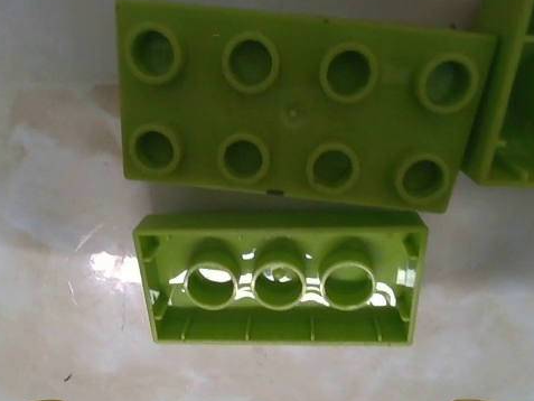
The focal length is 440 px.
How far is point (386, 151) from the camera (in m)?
0.078
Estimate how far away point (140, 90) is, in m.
0.077
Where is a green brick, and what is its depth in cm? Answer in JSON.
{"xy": [260, 102], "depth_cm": 7.6}
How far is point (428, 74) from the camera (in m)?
0.070
